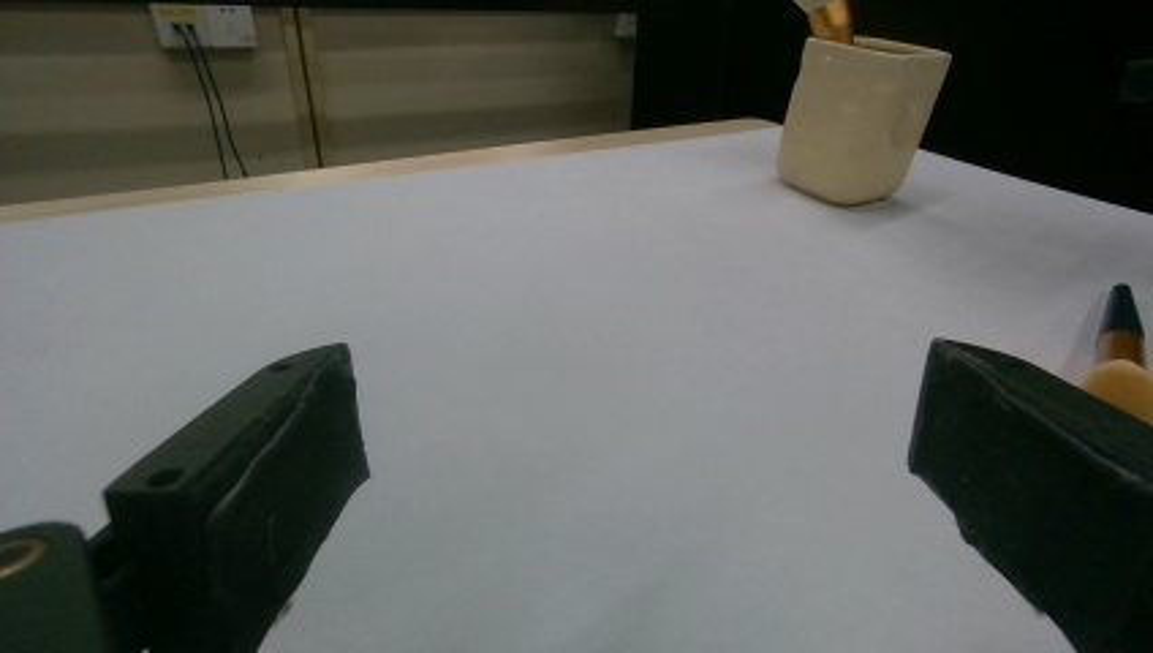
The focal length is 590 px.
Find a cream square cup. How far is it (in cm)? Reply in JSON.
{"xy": [866, 88], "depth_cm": 40.2}
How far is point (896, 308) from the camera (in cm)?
32.4
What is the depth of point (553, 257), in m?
0.34
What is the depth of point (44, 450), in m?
0.20
